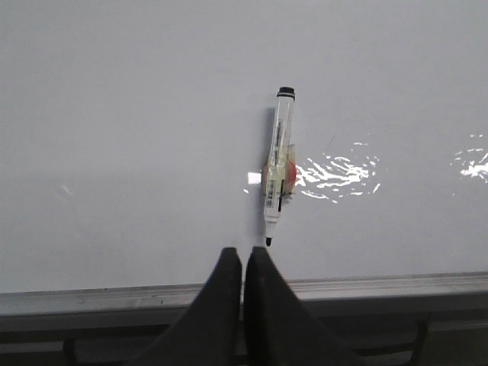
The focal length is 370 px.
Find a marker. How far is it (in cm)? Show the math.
Location: (284, 112)
Edge pixels: (267, 245), (286, 87)
Apparent span = sqrt((286 - 267)^2 + (245 - 87)^2) = 159 px
Real span: about 13.4 cm
Depth = focal length * real span / apparent span = 370 * 13.4 / 159 = 31.2 cm
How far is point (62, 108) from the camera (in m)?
0.329
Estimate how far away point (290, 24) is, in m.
0.345
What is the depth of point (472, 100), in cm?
35.2
